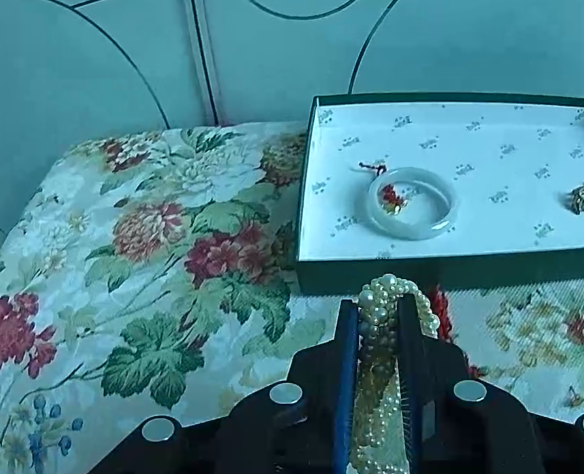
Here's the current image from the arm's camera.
How far does the surface at (x=147, y=361) lie from the point of view of this shot? Report lengths in metres.
Answer: 0.252 m
For this image, determine the depth of the surface at (x=295, y=301). Report lengths in metres.
Answer: 0.269 m
Please tell me the depth of the surface at (x=281, y=189) as seen from the camera. Report lengths in metres.
Answer: 0.351 m
